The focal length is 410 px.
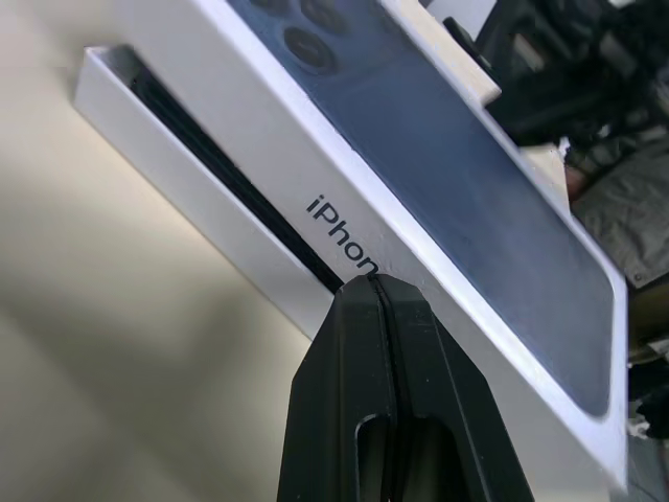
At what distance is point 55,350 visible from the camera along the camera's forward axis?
0.308ft

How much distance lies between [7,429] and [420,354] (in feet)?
0.274

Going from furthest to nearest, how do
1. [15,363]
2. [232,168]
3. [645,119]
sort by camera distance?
[645,119], [232,168], [15,363]

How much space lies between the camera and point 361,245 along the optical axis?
0.102m

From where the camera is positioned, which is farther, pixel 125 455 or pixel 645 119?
pixel 645 119

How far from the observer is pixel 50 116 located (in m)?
0.124

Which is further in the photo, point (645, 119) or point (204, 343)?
point (645, 119)

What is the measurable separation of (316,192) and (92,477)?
0.259 ft

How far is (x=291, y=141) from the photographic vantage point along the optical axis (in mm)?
97

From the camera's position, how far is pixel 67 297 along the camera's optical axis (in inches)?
3.98

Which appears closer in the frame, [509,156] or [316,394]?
[316,394]

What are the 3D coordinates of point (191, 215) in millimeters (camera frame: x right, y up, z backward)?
(-44, 11, -126)

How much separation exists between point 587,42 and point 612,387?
5.59 inches

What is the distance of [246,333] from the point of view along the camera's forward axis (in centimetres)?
12.6

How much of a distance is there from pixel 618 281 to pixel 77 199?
212 millimetres

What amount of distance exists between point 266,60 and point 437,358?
7.8 cm

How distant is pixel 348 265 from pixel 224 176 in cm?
4.3

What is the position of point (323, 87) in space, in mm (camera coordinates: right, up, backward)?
(-3, 45, -111)

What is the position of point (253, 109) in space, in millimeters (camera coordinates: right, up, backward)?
(-19, 34, -97)

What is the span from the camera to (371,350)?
6.5cm

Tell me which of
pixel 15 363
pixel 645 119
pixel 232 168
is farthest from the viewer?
pixel 645 119

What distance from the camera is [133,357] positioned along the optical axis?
0.103 meters

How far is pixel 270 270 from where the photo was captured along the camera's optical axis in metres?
0.123
